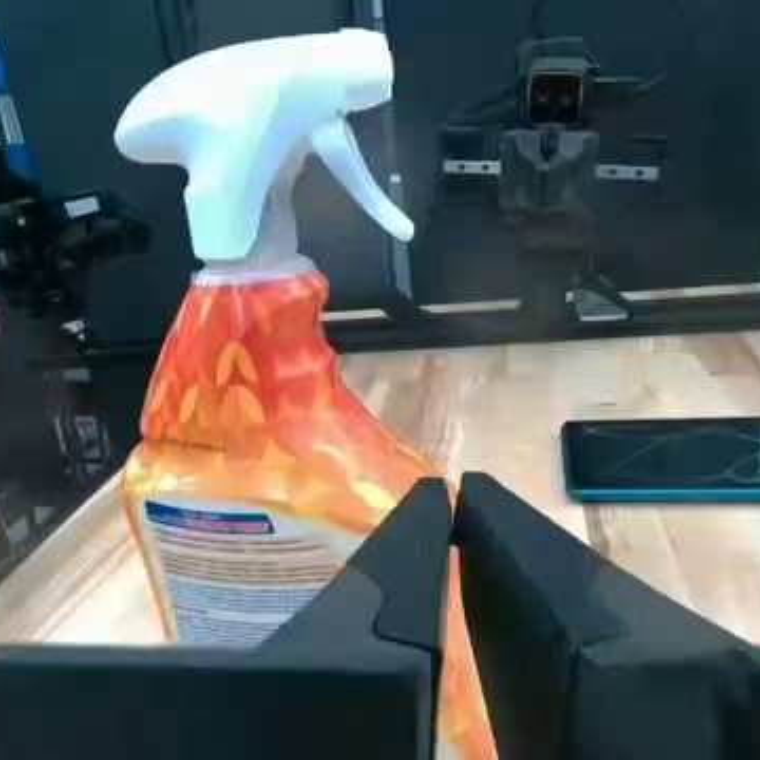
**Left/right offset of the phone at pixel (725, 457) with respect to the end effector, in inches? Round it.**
Right 9 inches.

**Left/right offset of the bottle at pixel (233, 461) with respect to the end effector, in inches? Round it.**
Left 2 inches.

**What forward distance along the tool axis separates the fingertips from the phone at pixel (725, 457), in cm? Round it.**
31 centimetres.

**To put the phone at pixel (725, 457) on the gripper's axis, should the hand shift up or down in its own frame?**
Down.

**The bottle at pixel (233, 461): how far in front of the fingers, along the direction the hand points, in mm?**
81 millimetres.

